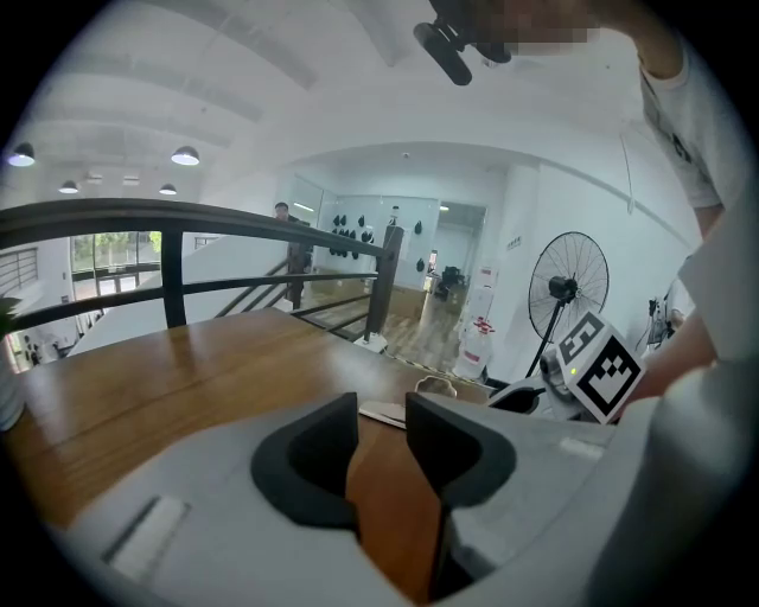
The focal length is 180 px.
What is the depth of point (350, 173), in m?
3.54
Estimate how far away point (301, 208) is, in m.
3.21
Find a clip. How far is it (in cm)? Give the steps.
Position in the image: (433, 385)
Endpoints: (416, 382), (454, 388)
Size in the image = √((454 - 416)² + (388 - 382)²) = 38 px
Physical size ≈ 5.4 cm
Distance = focal length × physical size / size in the image = 180 × 5.4 / 38 = 25.6 cm
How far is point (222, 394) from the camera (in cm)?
17.8
